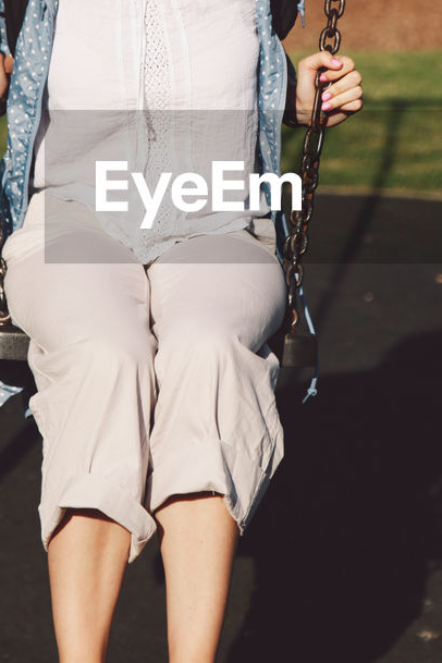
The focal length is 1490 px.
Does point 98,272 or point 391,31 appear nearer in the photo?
point 98,272

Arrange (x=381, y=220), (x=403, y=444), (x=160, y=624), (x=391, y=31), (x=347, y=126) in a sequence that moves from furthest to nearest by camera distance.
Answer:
(x=391, y=31) > (x=347, y=126) > (x=381, y=220) > (x=403, y=444) > (x=160, y=624)

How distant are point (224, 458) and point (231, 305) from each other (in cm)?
26

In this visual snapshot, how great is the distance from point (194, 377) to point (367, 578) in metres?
1.19

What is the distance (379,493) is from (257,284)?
1404mm

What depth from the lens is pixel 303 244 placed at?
2439 millimetres

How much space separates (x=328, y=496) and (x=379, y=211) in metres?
2.68

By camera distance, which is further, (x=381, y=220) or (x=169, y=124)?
(x=381, y=220)

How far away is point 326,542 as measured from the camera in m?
3.43

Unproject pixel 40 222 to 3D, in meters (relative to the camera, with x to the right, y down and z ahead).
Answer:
(-0.31, -0.19, 2.57)

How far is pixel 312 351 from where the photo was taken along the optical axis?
2.39 meters

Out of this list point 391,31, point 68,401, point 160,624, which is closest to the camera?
point 68,401

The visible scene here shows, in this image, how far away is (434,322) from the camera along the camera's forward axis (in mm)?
4922

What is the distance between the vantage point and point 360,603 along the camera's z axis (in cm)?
316

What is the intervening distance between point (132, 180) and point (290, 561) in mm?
1142

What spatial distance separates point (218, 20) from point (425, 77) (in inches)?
258

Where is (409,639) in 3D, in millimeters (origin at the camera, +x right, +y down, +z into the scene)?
(370, 601, 3013)

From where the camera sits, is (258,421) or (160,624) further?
(160,624)

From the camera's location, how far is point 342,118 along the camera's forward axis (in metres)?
2.58

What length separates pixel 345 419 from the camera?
4154 mm

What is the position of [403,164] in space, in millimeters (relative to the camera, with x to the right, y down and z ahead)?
(859, -783, 7008)

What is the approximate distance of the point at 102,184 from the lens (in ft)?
8.38

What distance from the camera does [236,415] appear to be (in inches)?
87.9
